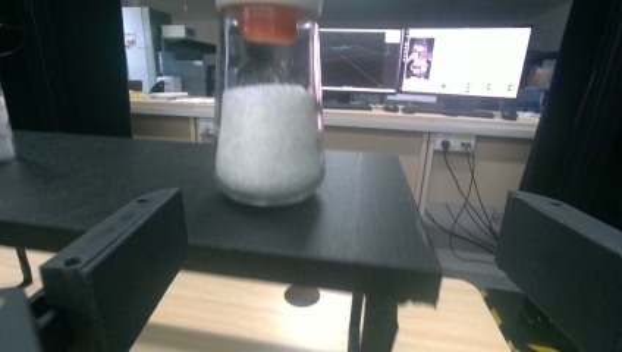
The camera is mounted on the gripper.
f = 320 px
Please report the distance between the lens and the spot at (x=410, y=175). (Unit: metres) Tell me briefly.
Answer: 1.53 metres from the camera.
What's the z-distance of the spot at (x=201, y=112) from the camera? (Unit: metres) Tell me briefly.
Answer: Somewhere near 1.63 metres.
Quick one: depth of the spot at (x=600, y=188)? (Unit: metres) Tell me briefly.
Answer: Looks like 1.00 metres.
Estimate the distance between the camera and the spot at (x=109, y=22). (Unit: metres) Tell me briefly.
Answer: I'd estimate 1.23 metres.
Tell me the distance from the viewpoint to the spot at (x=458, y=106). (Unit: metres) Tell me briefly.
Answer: It's roughly 1.68 metres from the lens.
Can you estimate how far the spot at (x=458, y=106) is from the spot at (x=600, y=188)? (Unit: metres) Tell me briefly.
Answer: Just about 0.80 metres.
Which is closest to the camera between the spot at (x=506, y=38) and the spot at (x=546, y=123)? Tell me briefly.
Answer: The spot at (x=546, y=123) is closer to the camera.
